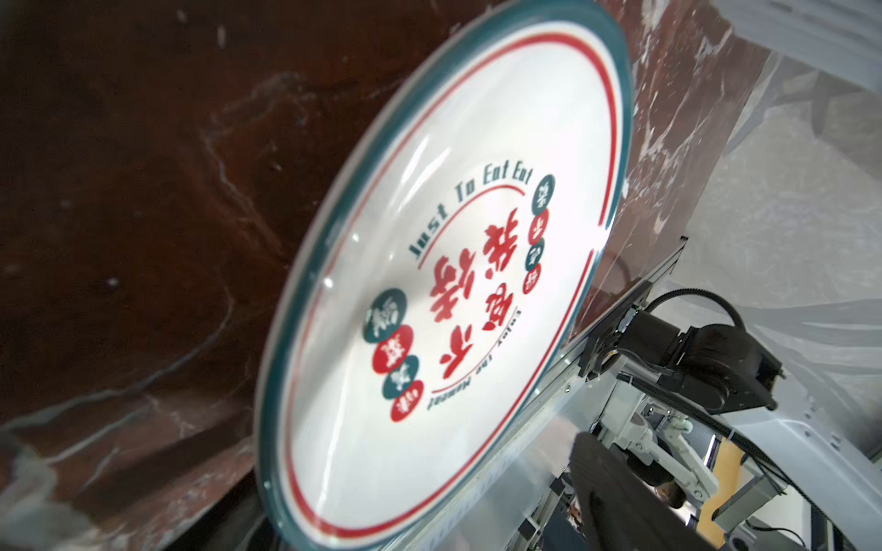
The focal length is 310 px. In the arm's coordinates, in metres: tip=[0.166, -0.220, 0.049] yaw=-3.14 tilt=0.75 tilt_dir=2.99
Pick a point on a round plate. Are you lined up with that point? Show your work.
Round plate: at (451, 249)
Where the gripper would land, going straight down: (387, 396)
Offset right in the picture ≈ 0.034 m
Offset up in the picture ≈ 0.041 m
Picture right, in the arm's axes = (cos(yaw), sin(yaw)) = (cos(-3.14), sin(-3.14)) = (-1.000, -0.002)
Picture up, in the arm's axes = (-sin(yaw), cos(yaw)) = (0.002, -1.000)
Move = offset right × picture right + offset up × picture up = 0.034 × (-1.000, -0.002) + 0.041 × (0.002, -1.000) = (-0.034, -0.041) m
Target = tip + move = (0.166, -0.220) + (-0.034, -0.041) = (0.132, -0.261) m
Distance to move = √((-0.034)² + (-0.041)²) = 0.053 m
Lined up (within 0.02 m)? 0.053 ≥ 0.02, so no
